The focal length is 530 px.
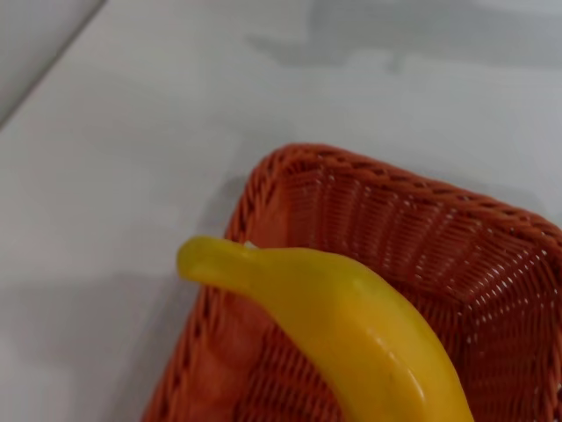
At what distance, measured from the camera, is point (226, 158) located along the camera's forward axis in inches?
19.49

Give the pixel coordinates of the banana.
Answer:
(350, 324)

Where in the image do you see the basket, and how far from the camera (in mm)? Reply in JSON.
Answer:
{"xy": [369, 171], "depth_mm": 345}

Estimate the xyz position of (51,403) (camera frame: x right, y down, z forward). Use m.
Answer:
(-0.158, 0.134, 0.382)

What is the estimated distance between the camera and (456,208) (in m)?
0.334

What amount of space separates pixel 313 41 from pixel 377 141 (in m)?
0.138

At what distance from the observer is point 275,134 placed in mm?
495

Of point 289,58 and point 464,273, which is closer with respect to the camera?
point 464,273

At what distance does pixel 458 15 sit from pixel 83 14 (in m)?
0.380

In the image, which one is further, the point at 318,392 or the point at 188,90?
the point at 188,90

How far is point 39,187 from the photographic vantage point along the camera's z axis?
474mm

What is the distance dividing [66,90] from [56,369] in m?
0.260

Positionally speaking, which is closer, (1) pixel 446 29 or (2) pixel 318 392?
(2) pixel 318 392

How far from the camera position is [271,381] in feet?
1.232

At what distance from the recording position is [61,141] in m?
0.494

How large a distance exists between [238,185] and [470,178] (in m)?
0.202

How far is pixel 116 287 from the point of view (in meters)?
0.431

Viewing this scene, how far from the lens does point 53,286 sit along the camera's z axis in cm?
42.8

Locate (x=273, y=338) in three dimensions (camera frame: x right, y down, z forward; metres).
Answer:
(-0.001, 0.091, 0.388)
